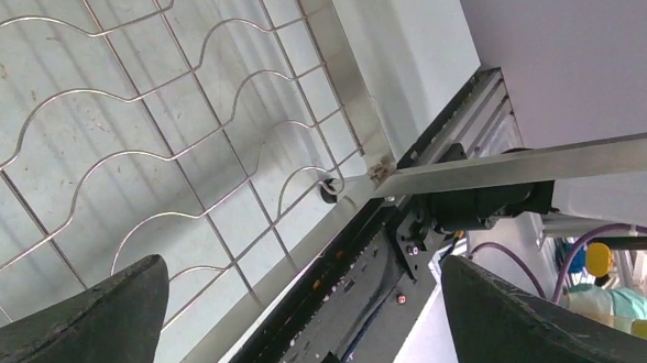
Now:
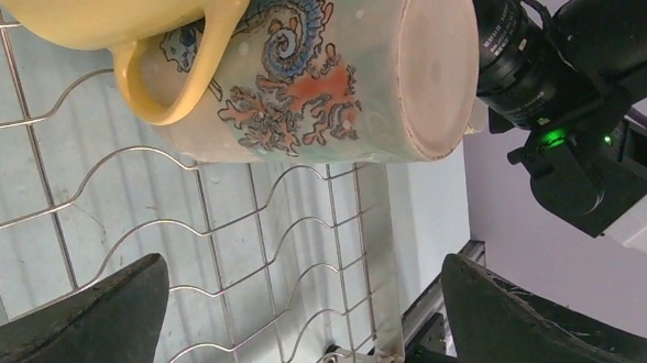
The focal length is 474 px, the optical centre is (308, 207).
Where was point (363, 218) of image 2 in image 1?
[310, 22]
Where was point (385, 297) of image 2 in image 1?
[360, 104]
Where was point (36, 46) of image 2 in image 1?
out of view
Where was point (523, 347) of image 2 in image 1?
on the gripper
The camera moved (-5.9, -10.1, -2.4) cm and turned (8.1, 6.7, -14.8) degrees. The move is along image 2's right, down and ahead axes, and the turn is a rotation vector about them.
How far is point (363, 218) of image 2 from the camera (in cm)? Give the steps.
Same point in image 1: (310, 22)
Lens distortion: small
Corrected for the turn = (310, 22) rotated by (-8.1, -6.7, 14.8) degrees = (293, 94)
Shift in y = 94 - 218 = -124 px
Pixels from centre = 94 - 207 = -113 px
Depth = (focal length × move down - pixels from centre × move ahead) / shift = (474 × (-10.1) - (-113) × (-2.4)) / (-124) = (-4787.4 - 271.2) / (-124) = -5058.6 / (-124) = 40.8 cm
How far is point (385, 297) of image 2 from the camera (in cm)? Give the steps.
Same point in image 1: (360, 104)
Lens distortion: small
Corrected for the turn = (360, 104) rotated by (-8.1, -6.7, 14.8) degrees = (320, 182)
Shift in y = 182 - 297 = -115 px
Pixels from centre = 182 - 207 = -25 px
Depth = (focal length × move down - pixels from centre × move ahead) / shift = (474 × (-10.1) - (-25) × (-2.4)) / (-115) = (-4787.4 - 60) / (-115) = -4847.4 / (-115) = 42.2 cm
